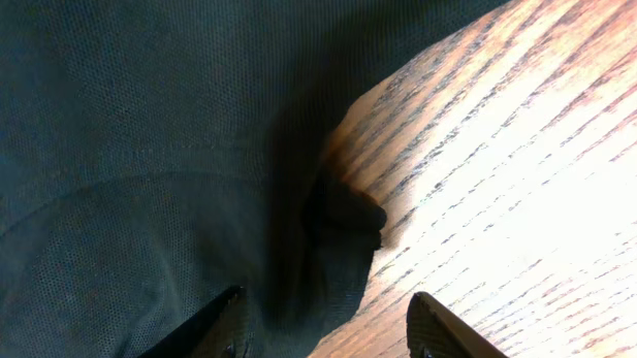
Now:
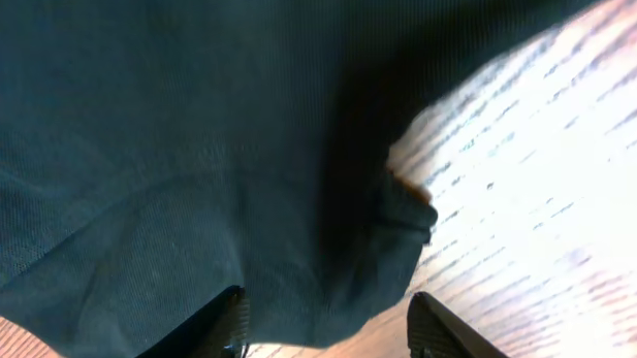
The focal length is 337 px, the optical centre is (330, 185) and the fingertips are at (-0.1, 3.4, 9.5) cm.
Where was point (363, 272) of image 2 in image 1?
[309, 284]
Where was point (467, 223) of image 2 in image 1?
[418, 227]
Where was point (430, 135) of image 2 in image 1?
[373, 134]
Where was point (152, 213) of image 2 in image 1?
[67, 227]
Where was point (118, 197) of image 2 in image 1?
[28, 210]
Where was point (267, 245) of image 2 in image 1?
[206, 260]
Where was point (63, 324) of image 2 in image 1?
out of view
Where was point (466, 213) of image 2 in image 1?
[416, 216]
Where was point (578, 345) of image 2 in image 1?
[539, 355]
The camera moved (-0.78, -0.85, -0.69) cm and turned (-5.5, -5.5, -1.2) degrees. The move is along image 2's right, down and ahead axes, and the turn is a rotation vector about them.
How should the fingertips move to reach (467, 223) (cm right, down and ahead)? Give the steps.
In image 1: (418, 227)
Lens distortion: small
Corrected for the turn = (418, 227) rotated by (5.5, 5.5, 1.2) degrees = (452, 197)
Shift in y = 197 - 223 = -26 px
Pixels from centre = 197 - 185 = 12 px
Depth = (focal length * move down - pixels from centre * move ahead) / shift = (337 * (-0.85) - 12 * (-0.69)) / (-26) = (-286.45 - (-8.28)) / (-26) = -278.17 / (-26) = 10.7 cm
Right of the camera = (x - centre x) * depth / focal length = (467 - 330) * 10.7 / 337 = 4.3 cm
Down from the camera = (y - centre y) * depth / focal length = (223 - 185) * 10.7 / 337 = 1.2 cm
From the fingertips = (right, down, depth) - fingertips = (4.3, 1.2, 10.7) - (-0.1, 3.4, 9.5) = (4.4, -2.2, 1.2) cm
Between the fingers? no
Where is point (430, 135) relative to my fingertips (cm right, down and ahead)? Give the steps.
In image 1: (373, 134)
Lens distortion: small
Corrected for the turn = (373, 134) rotated by (5.5, 5.5, 1.2) degrees = (409, 100)
Shift in y = 100 - 135 = -35 px
Pixels from centre = 100 - 185 = -85 px
Depth = (focal length * move down - pixels from centre * move ahead) / shift = (337 * (-0.85) - (-85) * (-0.69)) / (-35) = (-286.45 - 58.65) / (-35) = -345.1 / (-35) = 9.9 cm
Right of the camera = (x - centre x) * depth / focal length = (430 - 330) * 9.9 / 337 = 2.9 cm
Down from the camera = (y - centre y) * depth / focal length = (135 - 185) * 9.9 / 337 = -1.5 cm
From the fingertips = (right, down, depth) - fingertips = (2.9, -1.5, 9.9) - (-0.1, 3.4, 9.5) = (3.0, -4.9, 0.4) cm
Between the fingers? no
